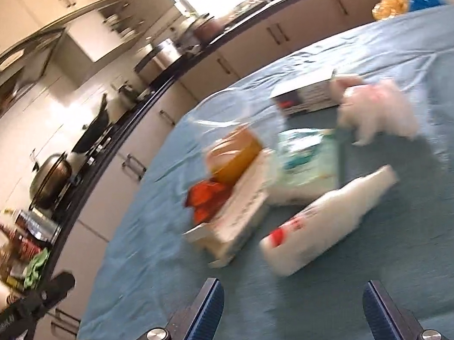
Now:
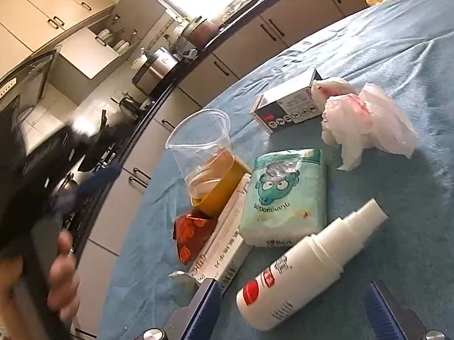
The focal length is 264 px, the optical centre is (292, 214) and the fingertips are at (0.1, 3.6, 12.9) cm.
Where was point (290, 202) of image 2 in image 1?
[312, 167]
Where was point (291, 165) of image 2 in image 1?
[312, 139]
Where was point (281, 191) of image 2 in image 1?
[304, 158]
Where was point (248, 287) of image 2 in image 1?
[275, 232]
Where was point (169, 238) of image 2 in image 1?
[176, 209]
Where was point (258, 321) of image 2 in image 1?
[283, 264]
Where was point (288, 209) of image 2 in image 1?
[311, 172]
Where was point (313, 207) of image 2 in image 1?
[333, 172]
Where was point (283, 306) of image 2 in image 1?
[309, 248]
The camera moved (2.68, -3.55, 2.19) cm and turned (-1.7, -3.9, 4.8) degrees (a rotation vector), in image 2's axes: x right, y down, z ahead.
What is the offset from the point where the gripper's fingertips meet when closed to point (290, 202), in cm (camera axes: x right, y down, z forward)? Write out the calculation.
Same point in image 1: (312, 167)
Lens distortion: small
With the camera's turn undone = (312, 167) rotated by (1.7, 3.9, -4.8) degrees = (326, 156)
Disparity in y = 156 - 202 = -46 px
Pixels from centre = 156 - 214 = -58 px
Depth = (focal length * move down - pixels from centre * move ahead) / disparity = (264 * (-3.55) - (-58) * 2.19) / (-46) = (-937.2 - (-127.02)) / (-46) = -810.18 / (-46) = 17.6 cm
Right of the camera = (x - centre x) * depth / focal length = (290 - 292) * 17.6 / 264 = -0.1 cm
Down from the camera = (y - centre y) * depth / focal length = (202 - 214) * 17.6 / 264 = -0.8 cm
Offset = (right, down, depth) - fingertips = (-0.1, -0.8, 17.6) - (0.1, 3.6, 12.9) = (-0.2, -4.4, 4.7) cm
Is that point where the fingertips would close? no
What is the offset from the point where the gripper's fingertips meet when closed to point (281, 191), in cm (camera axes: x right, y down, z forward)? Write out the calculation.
Same point in image 1: (304, 158)
Lens distortion: small
With the camera's turn undone = (304, 158) rotated by (1.7, 3.9, -4.8) degrees = (317, 148)
Disparity in y = 148 - 191 = -43 px
Pixels from centre = 148 - 214 = -66 px
Depth = (focal length * move down - pixels from centre * move ahead) / disparity = (264 * (-3.55) - (-66) * 2.19) / (-43) = (-937.2 - (-144.54)) / (-43) = -792.66 / (-43) = 18.4 cm
Right of the camera = (x - centre x) * depth / focal length = (281 - 292) * 18.4 / 264 = -0.8 cm
Down from the camera = (y - centre y) * depth / focal length = (191 - 214) * 18.4 / 264 = -1.6 cm
Offset = (right, down, depth) - fingertips = (-0.8, -1.6, 18.4) - (0.1, 3.6, 12.9) = (-0.9, -5.2, 5.5) cm
Is that point where the fingertips would close? no
